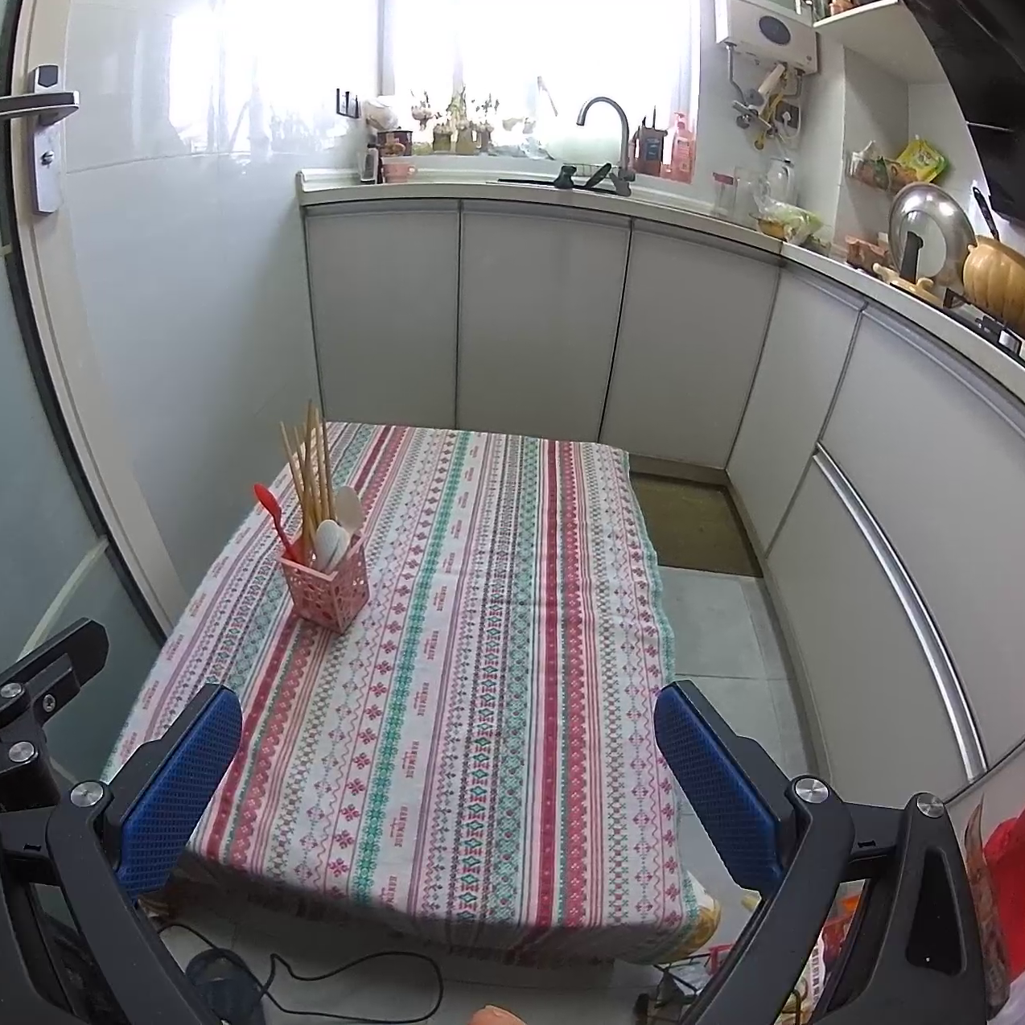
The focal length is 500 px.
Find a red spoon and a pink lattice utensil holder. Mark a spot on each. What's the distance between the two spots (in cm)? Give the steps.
Red spoon: at (261, 492), depth: about 50.3 cm
Pink lattice utensil holder: at (328, 598), depth: about 53.4 cm
Difference in the image plane: about 13.3 cm
Depth difference = 53.4 - 50.3 = 3.1 cm
Distance = sqrt(difference in the image plane^2 + depth difference^2) = sqrt(13.3^2 + 3.1^2) = 13.7 cm
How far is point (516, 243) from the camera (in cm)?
101.6
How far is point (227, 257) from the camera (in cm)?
78.9
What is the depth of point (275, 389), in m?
1.115
